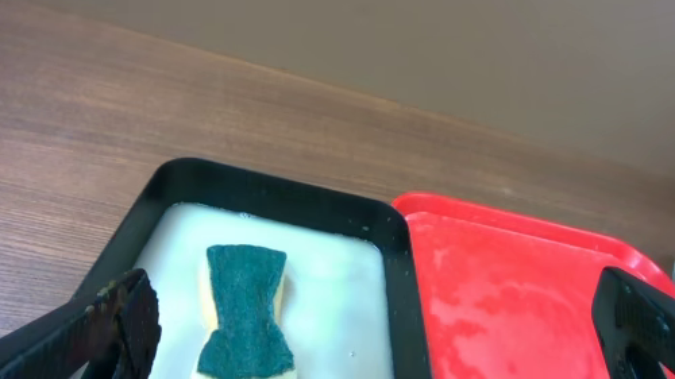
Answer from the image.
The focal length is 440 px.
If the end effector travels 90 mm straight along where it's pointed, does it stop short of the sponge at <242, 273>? yes
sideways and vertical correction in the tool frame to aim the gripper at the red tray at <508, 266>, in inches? right by 4.7 / down by 8.2
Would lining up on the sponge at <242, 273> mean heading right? no
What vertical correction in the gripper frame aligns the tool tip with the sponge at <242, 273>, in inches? down by 4.6
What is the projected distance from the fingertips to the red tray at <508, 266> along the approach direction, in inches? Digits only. 9.2
